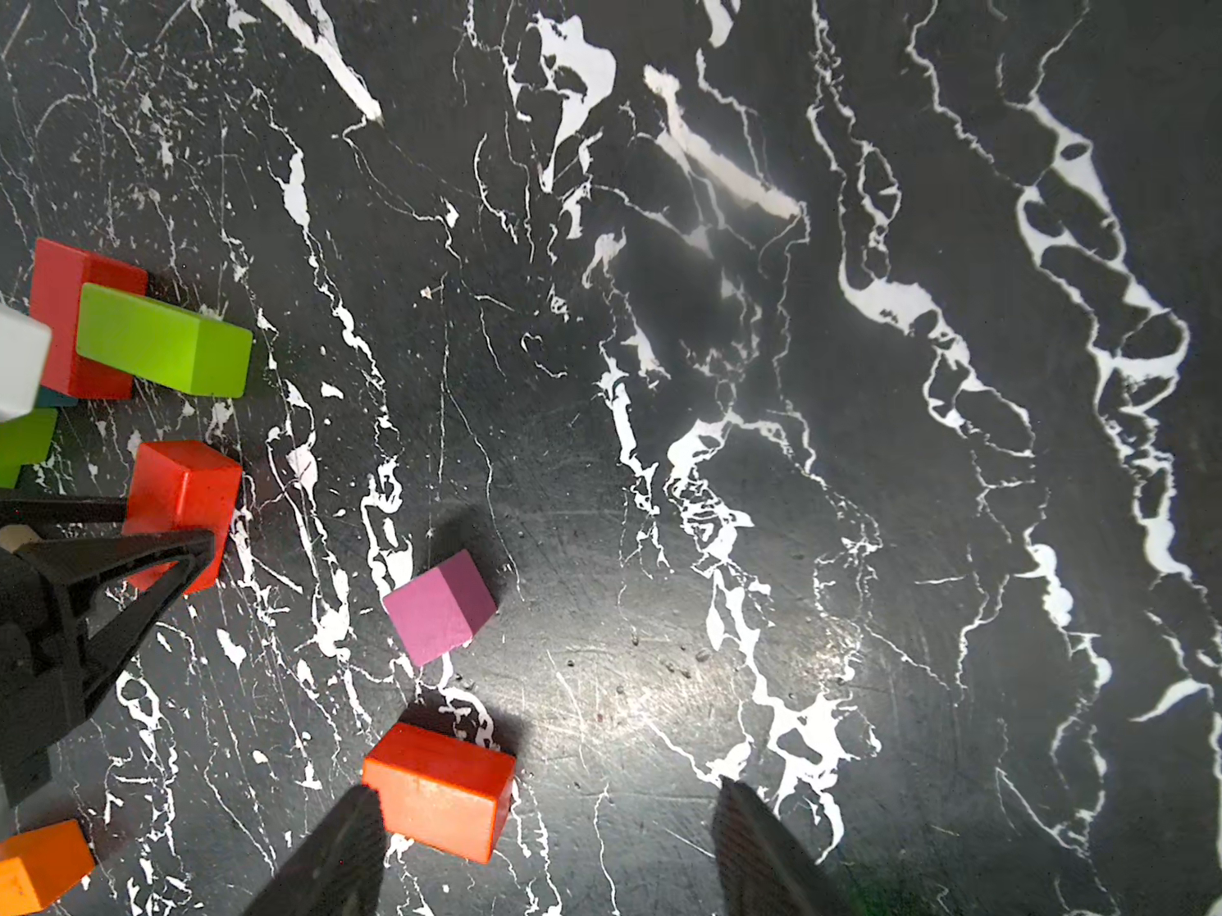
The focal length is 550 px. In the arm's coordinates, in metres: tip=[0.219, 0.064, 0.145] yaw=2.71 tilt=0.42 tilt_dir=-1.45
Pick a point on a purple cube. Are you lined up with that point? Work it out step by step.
Purple cube: at (438, 605)
Spot straight below the gripper: (644, 594)
Error right in the image ≈ -0.077 m
Error up in the image ≈ -0.001 m
Image right, in the arm's axes = (cos(yaw), sin(yaw)) = (cos(2.71), sin(2.71)) = (-0.908, 0.418)
Image up, in the arm's axes = (-sin(yaw), cos(yaw)) = (-0.418, -0.908)
Move = error right × image right + error up × image up = -0.077 × (-0.908, 0.418) + (-0.001) × (-0.418, -0.908) = (0.070, -0.031) m
New position = tip + move = (0.219, 0.064) + (0.070, -0.031) = (0.289, 0.033) m
Length of the move = √(0.070² + (-0.031)²) = 0.077 m
Lined up (within 0.02 m)? 0.077 ≥ 0.02, so no
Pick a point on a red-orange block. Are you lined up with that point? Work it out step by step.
Red-orange block: at (438, 790)
Spot straight below the gripper: (644, 594)
Error right in the image ≈ -0.078 m
Error up in the image ≈ -0.074 m
Image right, in the arm's axes = (cos(yaw), sin(yaw)) = (cos(2.71), sin(2.71)) = (-0.908, 0.418)
Image up, in the arm's axes = (-sin(yaw), cos(yaw)) = (-0.418, -0.908)
Move = error right × image right + error up × image up = -0.078 × (-0.908, 0.418) + (-0.074) × (-0.418, -0.908) = (0.102, 0.035) m
New position = tip + move = (0.219, 0.064) + (0.102, 0.035) = (0.321, 0.099) m
Length of the move = √(0.102² + 0.035²) = 0.108 m
Lined up (within 0.02 m)? 0.108 ≥ 0.02, so no
